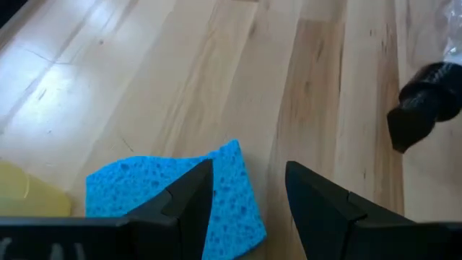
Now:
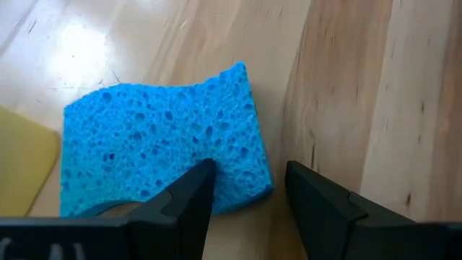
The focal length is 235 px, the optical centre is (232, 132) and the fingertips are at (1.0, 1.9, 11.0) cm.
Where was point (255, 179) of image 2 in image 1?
[254, 231]
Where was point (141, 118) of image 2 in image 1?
[156, 185]
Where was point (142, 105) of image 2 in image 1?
[156, 174]
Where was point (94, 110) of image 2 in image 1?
[113, 179]
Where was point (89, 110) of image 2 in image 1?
[109, 179]
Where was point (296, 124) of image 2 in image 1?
[278, 183]
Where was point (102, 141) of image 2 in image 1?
[123, 206]
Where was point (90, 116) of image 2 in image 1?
[110, 185]
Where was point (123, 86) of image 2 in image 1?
[139, 158]
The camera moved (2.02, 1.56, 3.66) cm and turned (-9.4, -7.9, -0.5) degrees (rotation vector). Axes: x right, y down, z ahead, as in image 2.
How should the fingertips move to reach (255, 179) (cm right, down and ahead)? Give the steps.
Match in image 1: (254, 231)
Lens distortion: small
With the camera's turn undone = (254, 231) rotated by (9.4, 7.9, 0.5) degrees = (285, 190)
Shift in x = 285 - 255 = 30 px
Pixels from centre = 285 - 232 = 53 px
Depth = (focal length * move right - pixels from centre * move ahead) / shift = (235 * 2.02 - 53 * 3.66) / 30 = (474.7 - 193.98) / 30 = 280.72 / 30 = 9.4 cm
Right of the camera = (x - centre x) * depth / focal length = (255 - 232) * 9.4 / 235 = 0.9 cm
Down from the camera = (y - centre y) * depth / focal length = (179 - 132) * 9.4 / 235 = 1.9 cm
From the fingertips = (right, down, depth) - fingertips = (0.9, 1.9, 9.4) - (1.0, 1.9, 11.0) = (-0.1, 0.0, -1.6) cm
Would the fingertips close on that exact spot? yes
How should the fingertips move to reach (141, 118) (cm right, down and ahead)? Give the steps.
Match in image 1: (156, 185)
Lens distortion: small
With the camera's turn undone = (156, 185) rotated by (9.4, 7.9, 0.5) degrees = (192, 144)
Shift in x = 192 - 141 = 51 px
Pixels from centre = 192 - 232 = -40 px
Depth = (focal length * move right - pixels from centre * move ahead) / shift = (235 * 2.02 - (-40) * 3.66) / 51 = (474.7 - (-146.4)) / 51 = 621.1 / 51 = 12.2 cm
Right of the camera = (x - centre x) * depth / focal length = (141 - 232) * 12.2 / 235 = -4.7 cm
Down from the camera = (y - centre y) * depth / focal length = (118 - 132) * 12.2 / 235 = -0.7 cm
From the fingertips = (right, down, depth) - fingertips = (-4.7, -0.7, 12.2) - (1.0, 1.9, 11.0) = (-5.7, -2.6, 1.2) cm
Would the fingertips close on that exact spot? no
